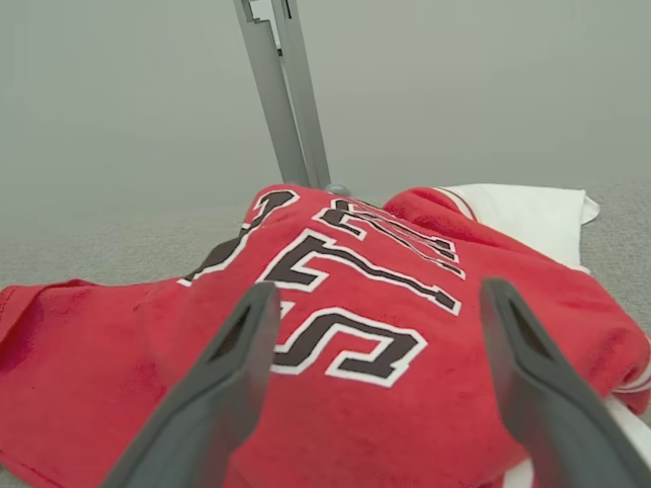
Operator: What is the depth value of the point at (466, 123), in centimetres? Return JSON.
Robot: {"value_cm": 65.6}
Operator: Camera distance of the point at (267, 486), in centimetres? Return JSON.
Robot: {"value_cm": 14.7}
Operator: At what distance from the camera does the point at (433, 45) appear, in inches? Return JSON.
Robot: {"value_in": 24.1}
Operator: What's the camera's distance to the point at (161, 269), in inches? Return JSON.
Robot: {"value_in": 13.9}
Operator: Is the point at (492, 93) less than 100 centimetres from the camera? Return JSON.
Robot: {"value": true}
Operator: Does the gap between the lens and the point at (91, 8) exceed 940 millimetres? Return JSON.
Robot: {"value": false}
